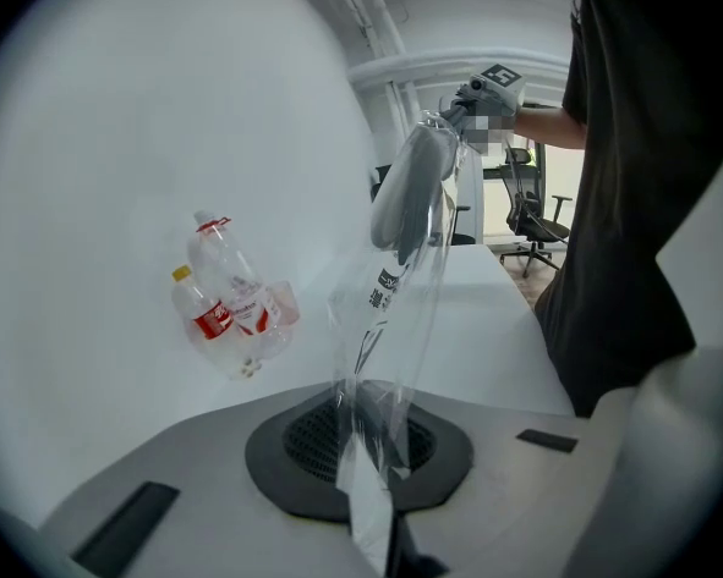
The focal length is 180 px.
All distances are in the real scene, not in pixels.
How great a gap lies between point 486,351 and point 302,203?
0.644 metres

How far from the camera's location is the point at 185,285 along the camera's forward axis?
221mm

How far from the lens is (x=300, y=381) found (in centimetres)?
29.8

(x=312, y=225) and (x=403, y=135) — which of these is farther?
(x=403, y=135)

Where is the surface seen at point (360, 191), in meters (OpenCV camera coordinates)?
(-0.004, -0.689, 1.209)

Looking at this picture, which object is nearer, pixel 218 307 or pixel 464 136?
pixel 464 136

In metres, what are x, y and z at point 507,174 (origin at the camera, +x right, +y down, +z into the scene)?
(1.670, -1.307, 1.604)

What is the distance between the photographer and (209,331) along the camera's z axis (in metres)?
0.247

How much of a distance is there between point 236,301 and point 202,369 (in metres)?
0.146

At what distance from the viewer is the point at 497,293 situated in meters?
0.370

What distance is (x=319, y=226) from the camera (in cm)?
68.5

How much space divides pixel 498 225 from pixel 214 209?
119.58 inches

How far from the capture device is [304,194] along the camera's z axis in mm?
583

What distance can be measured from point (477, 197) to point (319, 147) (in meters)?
2.143

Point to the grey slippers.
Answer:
[406,193]

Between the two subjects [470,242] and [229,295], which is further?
[470,242]

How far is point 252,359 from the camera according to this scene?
34.1cm

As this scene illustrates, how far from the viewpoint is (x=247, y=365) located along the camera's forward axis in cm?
33.7

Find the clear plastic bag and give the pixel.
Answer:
(381,334)
